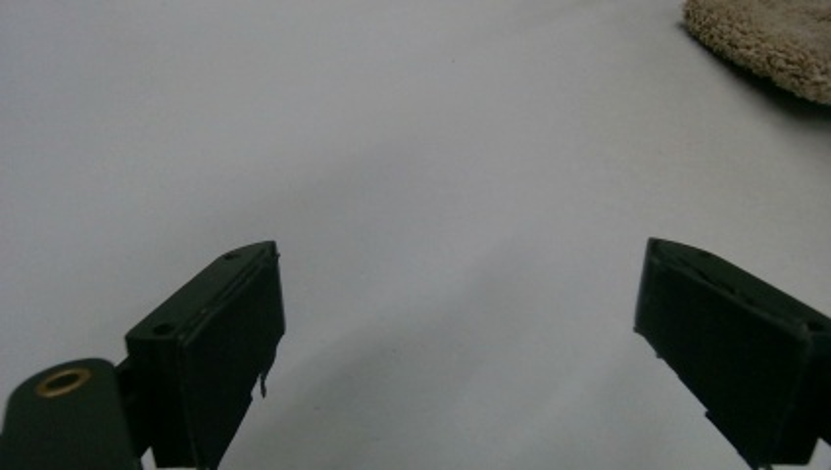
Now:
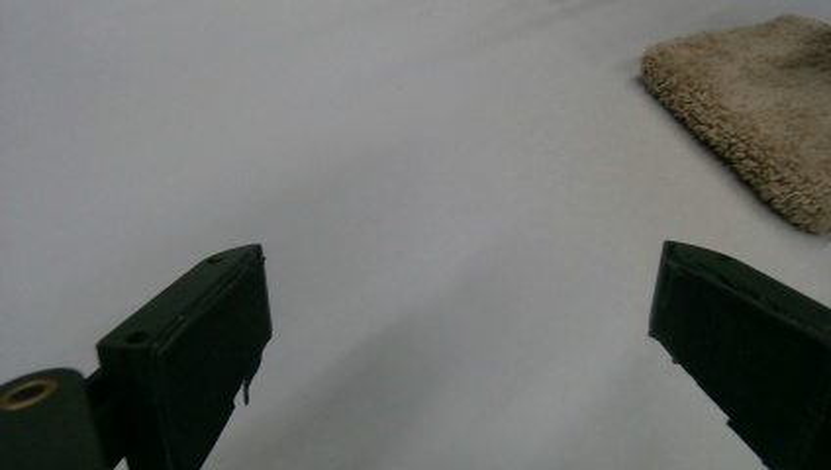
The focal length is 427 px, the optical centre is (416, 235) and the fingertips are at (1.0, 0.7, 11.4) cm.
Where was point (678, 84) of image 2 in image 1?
[718, 19]
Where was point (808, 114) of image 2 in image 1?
out of view
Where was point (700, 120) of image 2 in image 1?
[739, 44]
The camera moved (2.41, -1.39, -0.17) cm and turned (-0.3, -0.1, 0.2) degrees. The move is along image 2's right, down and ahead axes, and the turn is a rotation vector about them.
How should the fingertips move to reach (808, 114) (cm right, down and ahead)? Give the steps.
In image 1: out of view, so can't triangulate
Depth ≈ 21.6 cm
Right of the camera ≈ 20.0 cm
Down from the camera ≈ -6.2 cm
Offset = (right, down, depth) - fingertips = (20.0, -6.2, 21.6) - (1.0, 0.7, 11.4) = (19.0, -6.9, 10.2) cm
Between the fingers? no
